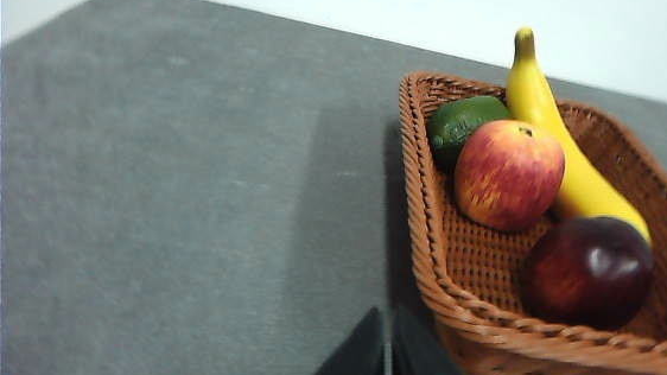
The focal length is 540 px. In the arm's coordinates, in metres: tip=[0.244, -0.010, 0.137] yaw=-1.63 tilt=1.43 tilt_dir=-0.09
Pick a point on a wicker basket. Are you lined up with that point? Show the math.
Wicker basket: pixel (557, 354)
Where the gripper would land if it went straight down: below the image
Offset right in the image ≈ 0.083 m
Offset up in the image ≈ 0.066 m
Image right, in the arm's axes = (cos(yaw), sin(yaw)) = (cos(-1.63), sin(-1.63)) = (-0.059, -0.998)
Image up, in the arm's axes = (-sin(yaw), cos(yaw)) = (0.998, -0.059)
Move = offset right * image right + offset up * image up = 0.083 * (-0.059, -0.998) + 0.066 * (0.998, -0.059) = (0.061, -0.087) m
New position = tip + move = (0.244, -0.010) + (0.061, -0.087) = (0.305, -0.097) m
Distance to move = sqrt(0.061^2 + (-0.087)^2) = 0.106 m
Lined up (within 0.02 m)? 0.106 >= 0.02, so no
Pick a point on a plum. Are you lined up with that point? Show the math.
Plum: pixel (590, 271)
Where the gripper would land if it went straight down: below the image
Offset right in the image ≈ 0.114 m
Offset up in the image ≈ 0.122 m
Image right, in the arm's axes = (cos(yaw), sin(yaw)) = (cos(-1.63), sin(-1.63)) = (-0.059, -0.998)
Image up, in the arm's axes = (-sin(yaw), cos(yaw)) = (0.998, -0.059)
Move = offset right * image right + offset up * image up = 0.114 * (-0.059, -0.998) + 0.122 * (0.998, -0.059) = (0.115, -0.121) m
New position = tip + move = (0.244, -0.010) + (0.115, -0.121) = (0.359, -0.131) m
Distance to move = sqrt(0.115^2 + (-0.121)^2) = 0.167 m
Lined up (within 0.02 m)? 0.167 >= 0.02, so no
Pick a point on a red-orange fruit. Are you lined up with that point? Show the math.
Red-orange fruit: pixel (508, 175)
Where the gripper would land if it went straight down: below the image
Offset right in the image ≈ 0.086 m
Offset up in the image ≈ 0.202 m
Image right, in the arm's axes = (cos(yaw), sin(yaw)) = (cos(-1.63), sin(-1.63)) = (-0.059, -0.998)
Image up, in the arm's axes = (-sin(yaw), cos(yaw)) = (0.998, -0.059)
Move = offset right * image right + offset up * image up = 0.086 * (-0.059, -0.998) + 0.202 * (0.998, -0.059) = (0.197, -0.098) m
New position = tip + move = (0.244, -0.010) + (0.197, -0.098) = (0.441, -0.108) m
Distance to move = sqrt(0.197^2 + (-0.098)^2) = 0.220 m
Lined up (within 0.02 m)? 0.220 >= 0.02, so no
